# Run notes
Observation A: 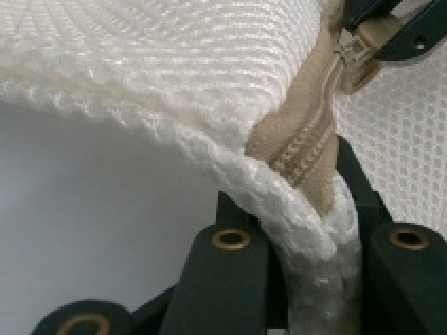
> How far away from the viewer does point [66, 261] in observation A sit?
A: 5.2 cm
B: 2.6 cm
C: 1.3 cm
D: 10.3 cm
D
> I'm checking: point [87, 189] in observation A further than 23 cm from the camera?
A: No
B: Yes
A
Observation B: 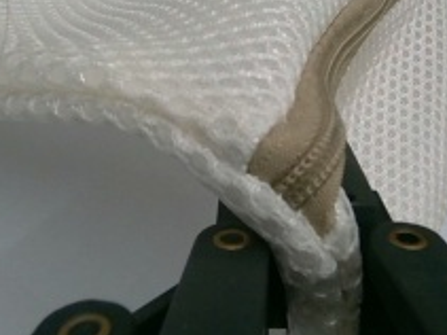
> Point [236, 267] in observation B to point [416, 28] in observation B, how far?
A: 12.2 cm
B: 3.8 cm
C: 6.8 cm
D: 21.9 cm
A
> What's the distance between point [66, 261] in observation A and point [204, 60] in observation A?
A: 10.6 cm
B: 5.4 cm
B
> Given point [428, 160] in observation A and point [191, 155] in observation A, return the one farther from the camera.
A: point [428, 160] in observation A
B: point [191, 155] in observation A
A
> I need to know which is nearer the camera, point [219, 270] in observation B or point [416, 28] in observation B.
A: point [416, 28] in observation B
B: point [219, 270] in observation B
B
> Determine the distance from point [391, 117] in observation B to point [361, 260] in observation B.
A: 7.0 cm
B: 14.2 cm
A
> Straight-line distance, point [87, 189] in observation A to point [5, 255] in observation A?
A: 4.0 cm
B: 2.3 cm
B
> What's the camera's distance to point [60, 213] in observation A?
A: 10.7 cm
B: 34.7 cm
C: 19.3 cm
A
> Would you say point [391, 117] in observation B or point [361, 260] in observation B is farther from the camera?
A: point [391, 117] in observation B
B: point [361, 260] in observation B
A
